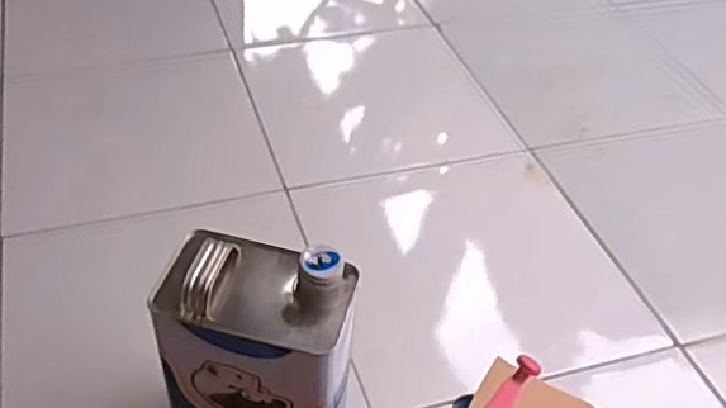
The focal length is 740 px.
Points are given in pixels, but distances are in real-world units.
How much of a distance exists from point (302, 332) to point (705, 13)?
1280 millimetres

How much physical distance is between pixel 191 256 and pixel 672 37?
4.010 ft

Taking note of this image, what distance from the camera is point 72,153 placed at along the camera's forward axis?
109.7 cm

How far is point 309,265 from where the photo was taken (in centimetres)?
61.3

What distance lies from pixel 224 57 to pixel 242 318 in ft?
2.53

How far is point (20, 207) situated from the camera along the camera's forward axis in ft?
3.28

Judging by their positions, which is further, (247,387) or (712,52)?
(712,52)

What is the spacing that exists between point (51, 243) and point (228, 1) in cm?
84.2

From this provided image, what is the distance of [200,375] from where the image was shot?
648 millimetres

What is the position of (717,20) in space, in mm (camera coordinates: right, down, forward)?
(696, -358, 1515)

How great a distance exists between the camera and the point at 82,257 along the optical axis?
941 mm

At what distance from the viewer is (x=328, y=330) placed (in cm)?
60.8

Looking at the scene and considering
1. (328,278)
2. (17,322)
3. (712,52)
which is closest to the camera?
(328,278)

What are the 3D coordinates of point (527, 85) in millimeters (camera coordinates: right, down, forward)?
(275, -198, 1269)

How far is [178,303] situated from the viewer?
618 millimetres

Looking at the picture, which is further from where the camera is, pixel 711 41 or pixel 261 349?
pixel 711 41

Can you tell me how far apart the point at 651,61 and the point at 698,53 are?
106 mm

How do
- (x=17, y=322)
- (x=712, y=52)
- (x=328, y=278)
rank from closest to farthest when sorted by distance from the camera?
(x=328, y=278) → (x=17, y=322) → (x=712, y=52)

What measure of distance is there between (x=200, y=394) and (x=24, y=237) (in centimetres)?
43.8

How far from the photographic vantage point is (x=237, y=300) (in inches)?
25.79

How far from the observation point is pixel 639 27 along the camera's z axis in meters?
1.56

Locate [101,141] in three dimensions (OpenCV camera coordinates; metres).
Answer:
(-0.411, -0.098, 1.146)
